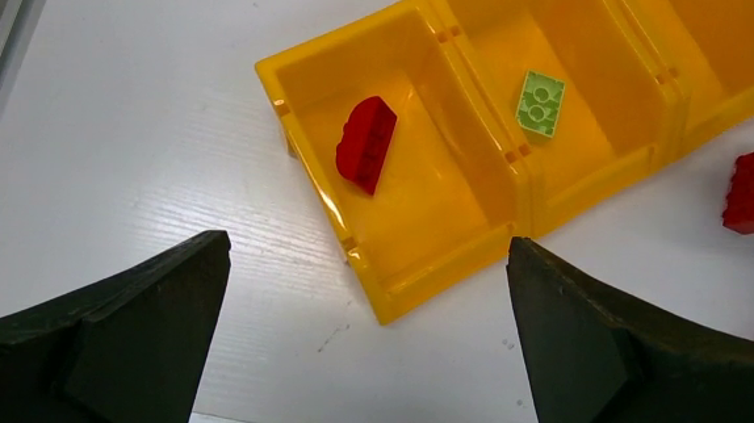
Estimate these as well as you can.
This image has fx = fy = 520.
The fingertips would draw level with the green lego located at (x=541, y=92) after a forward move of 22 centimeters.
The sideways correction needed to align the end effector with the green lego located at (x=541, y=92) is 12 centimeters right.
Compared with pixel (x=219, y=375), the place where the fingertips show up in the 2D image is higher.
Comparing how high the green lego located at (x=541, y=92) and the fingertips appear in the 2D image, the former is higher.
